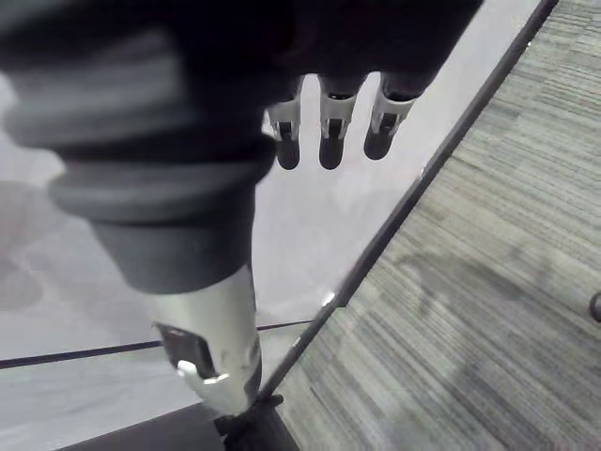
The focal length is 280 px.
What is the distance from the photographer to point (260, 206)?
34.2 centimetres

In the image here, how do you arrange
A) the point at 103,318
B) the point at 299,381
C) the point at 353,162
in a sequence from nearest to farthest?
the point at 103,318 → the point at 353,162 → the point at 299,381

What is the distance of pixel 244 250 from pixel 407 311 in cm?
69.3

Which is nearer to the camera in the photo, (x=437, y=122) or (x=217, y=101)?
(x=217, y=101)

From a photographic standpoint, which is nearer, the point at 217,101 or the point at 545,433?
the point at 217,101

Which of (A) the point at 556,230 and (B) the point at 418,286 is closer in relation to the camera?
(A) the point at 556,230

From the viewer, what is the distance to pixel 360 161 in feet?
1.355

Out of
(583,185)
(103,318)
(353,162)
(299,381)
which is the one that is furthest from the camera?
(299,381)

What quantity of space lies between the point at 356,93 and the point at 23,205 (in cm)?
24.0

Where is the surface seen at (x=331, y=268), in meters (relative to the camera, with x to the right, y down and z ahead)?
(0.075, 0.061, 0.530)

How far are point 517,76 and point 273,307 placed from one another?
668 mm

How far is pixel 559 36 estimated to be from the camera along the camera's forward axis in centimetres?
57.7

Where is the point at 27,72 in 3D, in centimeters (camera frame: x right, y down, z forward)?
(-3.3, -2.0, 3.5)

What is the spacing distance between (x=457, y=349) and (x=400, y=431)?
229 millimetres

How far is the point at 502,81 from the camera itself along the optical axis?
0.542m

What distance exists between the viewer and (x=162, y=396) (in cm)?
41.9

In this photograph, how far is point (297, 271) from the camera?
0.464 metres

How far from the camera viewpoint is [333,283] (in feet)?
1.850

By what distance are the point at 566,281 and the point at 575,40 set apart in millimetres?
500

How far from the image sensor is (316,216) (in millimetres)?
421

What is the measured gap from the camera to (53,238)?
0.227 metres

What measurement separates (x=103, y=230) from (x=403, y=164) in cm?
51.0

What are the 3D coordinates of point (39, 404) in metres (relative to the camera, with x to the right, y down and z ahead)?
(-0.269, 0.181, 0.299)
